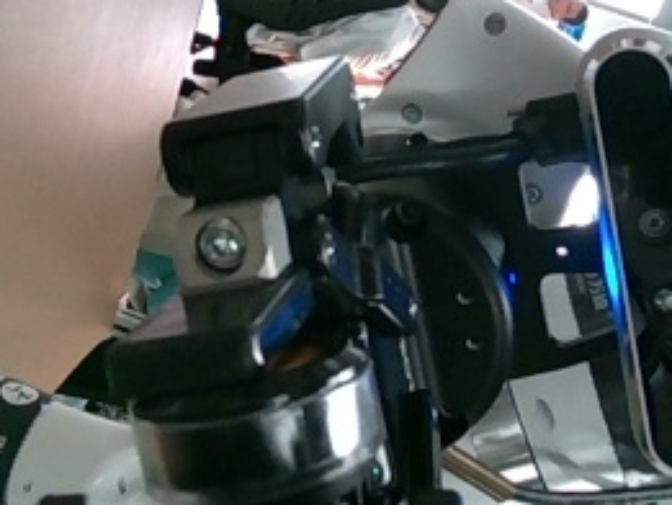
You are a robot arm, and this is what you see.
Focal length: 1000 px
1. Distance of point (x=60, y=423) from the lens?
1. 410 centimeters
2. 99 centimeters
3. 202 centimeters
2
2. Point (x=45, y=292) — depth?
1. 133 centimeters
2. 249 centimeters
1
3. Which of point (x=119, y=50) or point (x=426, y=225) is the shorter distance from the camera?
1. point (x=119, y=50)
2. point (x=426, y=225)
2
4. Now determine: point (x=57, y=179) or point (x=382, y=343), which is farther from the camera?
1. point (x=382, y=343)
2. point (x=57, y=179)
2
